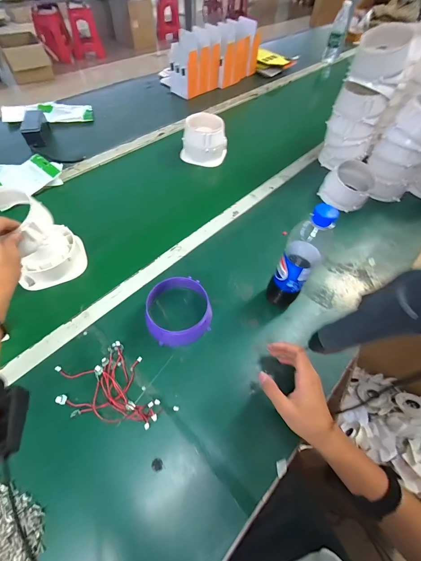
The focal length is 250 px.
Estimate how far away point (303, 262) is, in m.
0.41
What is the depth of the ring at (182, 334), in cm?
48.0
